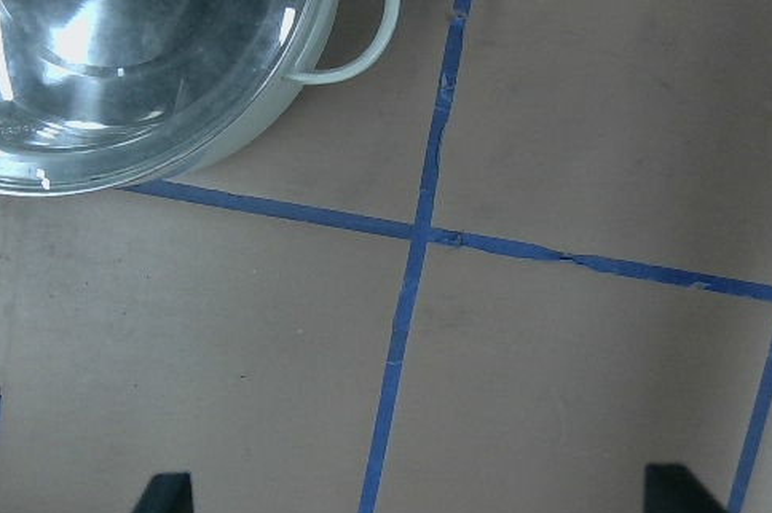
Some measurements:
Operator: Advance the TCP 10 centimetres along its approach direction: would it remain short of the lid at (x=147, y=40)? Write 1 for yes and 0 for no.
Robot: 1
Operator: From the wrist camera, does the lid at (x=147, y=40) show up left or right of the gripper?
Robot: left
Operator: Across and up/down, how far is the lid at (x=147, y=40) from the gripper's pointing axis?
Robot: 11.8 centimetres to the left / 12.2 centimetres up
